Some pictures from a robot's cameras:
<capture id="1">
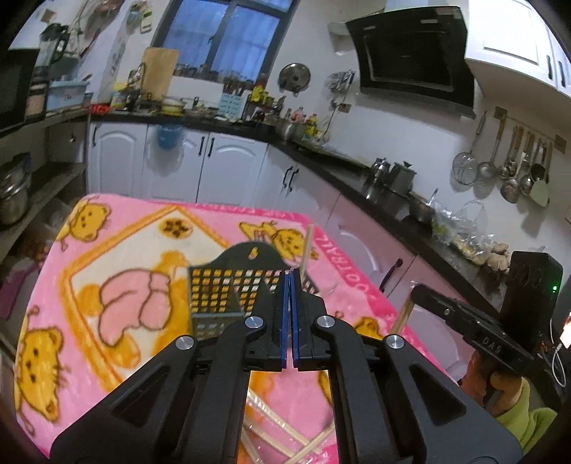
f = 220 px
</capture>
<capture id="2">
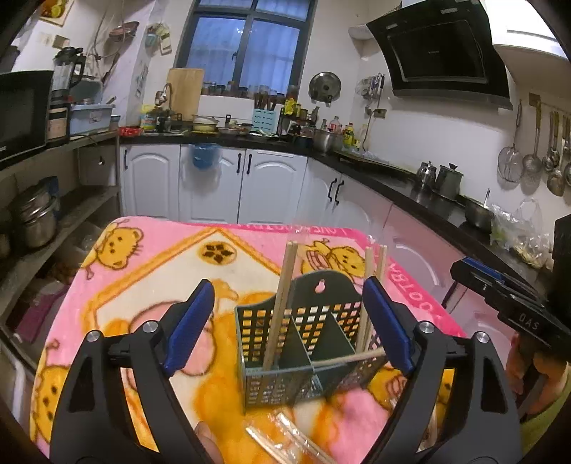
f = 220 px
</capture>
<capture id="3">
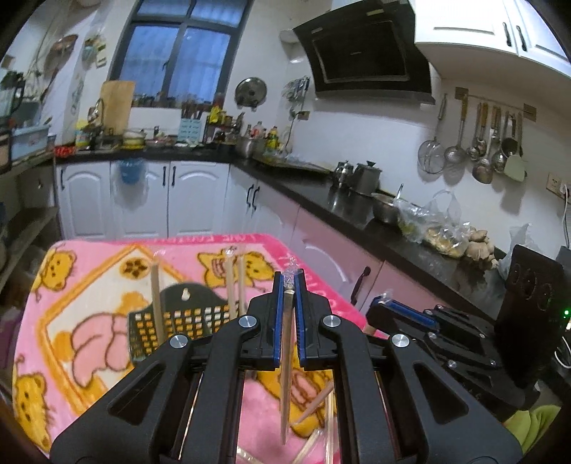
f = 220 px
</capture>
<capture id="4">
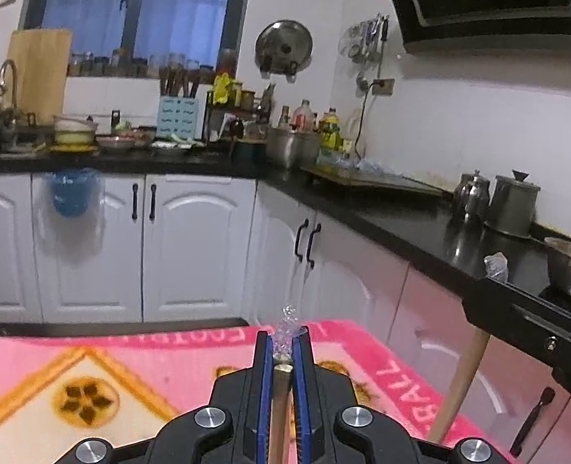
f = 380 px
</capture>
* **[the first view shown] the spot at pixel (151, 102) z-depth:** 1.29m
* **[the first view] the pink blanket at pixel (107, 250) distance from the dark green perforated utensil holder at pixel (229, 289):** 0.30m
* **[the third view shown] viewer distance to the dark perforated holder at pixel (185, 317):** 0.27m
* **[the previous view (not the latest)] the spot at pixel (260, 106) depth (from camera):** 1.83m
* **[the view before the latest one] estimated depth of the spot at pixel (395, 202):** 0.56m
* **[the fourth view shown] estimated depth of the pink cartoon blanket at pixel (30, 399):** 0.36m
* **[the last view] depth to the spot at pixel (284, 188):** 1.18m
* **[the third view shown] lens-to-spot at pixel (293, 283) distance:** 0.11m
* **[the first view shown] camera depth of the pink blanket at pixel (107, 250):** 0.35m
